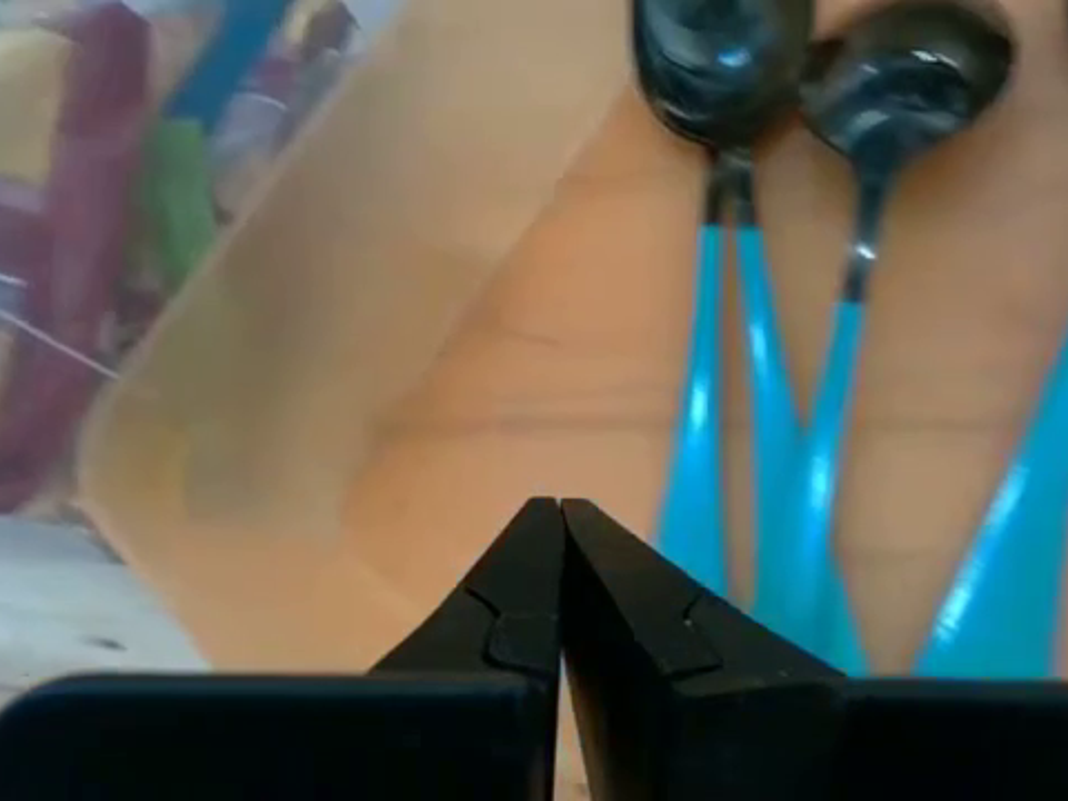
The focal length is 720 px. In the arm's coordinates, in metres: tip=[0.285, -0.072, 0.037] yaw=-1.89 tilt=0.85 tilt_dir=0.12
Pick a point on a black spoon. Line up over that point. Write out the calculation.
Black spoon: pixel (722, 47)
Spot straight below the gripper: (649, 580)
Offset right in the image: about 0.031 m
Offset up in the image: about 0.117 m
Image right, in the arm's axes = (cos(yaw), sin(yaw)) = (cos(-1.89), sin(-1.89)) = (-0.314, -0.949)
Image up, in the arm's axes = (-sin(yaw), cos(yaw)) = (0.949, -0.314)
Move = offset right * image right + offset up * image up = 0.031 * (-0.314, -0.949) + 0.117 * (0.949, -0.314) = (0.101, -0.066) m
Goal = tip + move = (0.285, -0.072) + (0.101, -0.066) = (0.386, -0.138) m
Distance to move = sqrt(0.101^2 + (-0.066)^2) = 0.121 m
Lined up before the move (within 0.02 m)? 0.121 >= 0.02, so no
